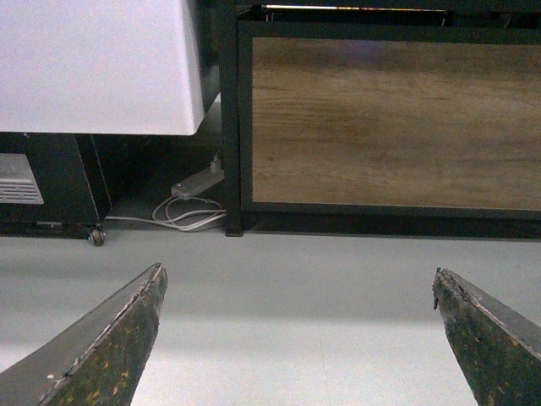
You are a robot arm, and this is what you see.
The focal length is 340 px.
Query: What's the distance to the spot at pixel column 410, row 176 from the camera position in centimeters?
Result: roughly 88.1 cm
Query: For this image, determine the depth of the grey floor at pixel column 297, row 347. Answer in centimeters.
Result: roughly 71.8 cm
